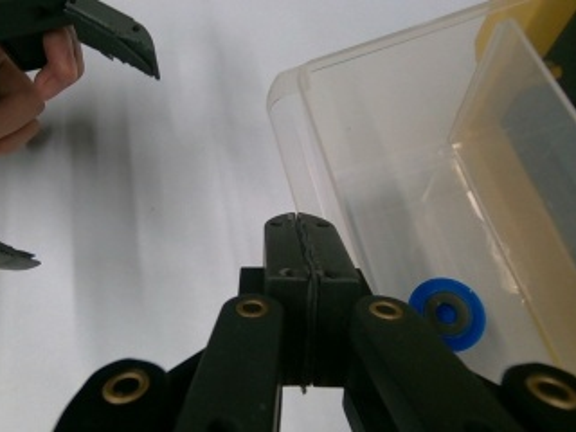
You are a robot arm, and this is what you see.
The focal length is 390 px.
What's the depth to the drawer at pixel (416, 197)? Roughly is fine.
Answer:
Roughly 0.22 m.
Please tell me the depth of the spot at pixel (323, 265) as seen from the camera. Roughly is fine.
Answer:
Roughly 0.08 m from the viewpoint.
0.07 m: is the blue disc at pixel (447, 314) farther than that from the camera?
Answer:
Yes
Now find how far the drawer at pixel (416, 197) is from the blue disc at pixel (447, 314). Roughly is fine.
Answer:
The distance is about 0.07 m.
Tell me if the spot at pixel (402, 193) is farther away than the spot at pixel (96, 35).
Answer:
Yes
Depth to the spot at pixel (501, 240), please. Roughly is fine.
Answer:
0.20 m, roughly.
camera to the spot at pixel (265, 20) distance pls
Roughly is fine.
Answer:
Approximately 0.28 m.
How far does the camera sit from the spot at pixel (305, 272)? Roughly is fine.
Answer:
It's about 0.08 m away.
